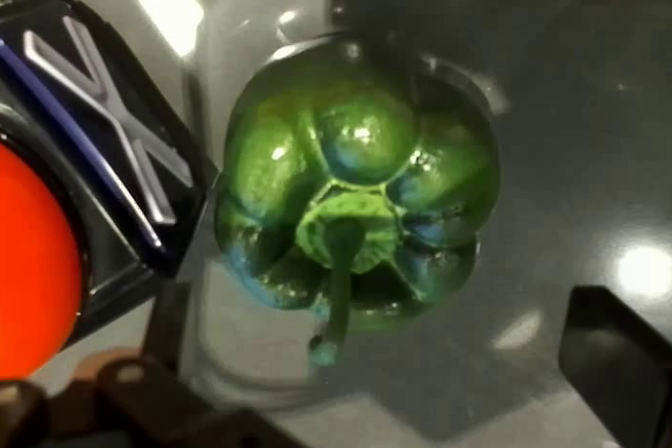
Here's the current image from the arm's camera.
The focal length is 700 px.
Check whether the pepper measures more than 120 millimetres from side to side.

no

